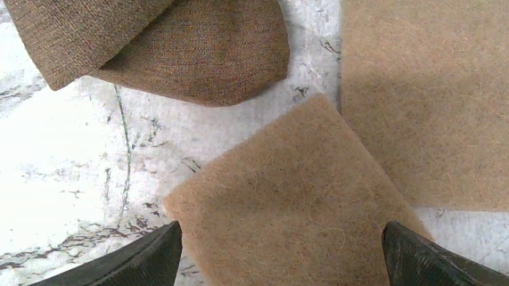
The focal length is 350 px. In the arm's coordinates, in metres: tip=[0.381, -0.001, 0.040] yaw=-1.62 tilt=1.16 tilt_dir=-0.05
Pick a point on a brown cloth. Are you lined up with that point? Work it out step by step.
Brown cloth: pixel (283, 216)
Going straight down, the gripper lands at: (275, 239)
Offset right in the picture ≈ 0.004 m
Offset up in the picture ≈ 0.011 m
Picture right, in the arm's axes = (cos(yaw), sin(yaw)) = (cos(-1.62), sin(-1.62)) = (-0.049, -0.999)
Picture up, in the arm's axes = (-sin(yaw), cos(yaw)) = (0.999, -0.049)
Move = offset right * picture right + offset up * picture up = 0.004 * (-0.049, -0.999) + 0.011 * (0.999, -0.049) = (0.011, -0.005) m
Goal = tip + move = (0.381, -0.001) + (0.011, -0.005) = (0.392, -0.006) m
Distance to move = sqrt(0.011^2 + (-0.005)^2) = 0.012 m
Lined up (within 0.02 m)? 0.012 < 0.02, so yes
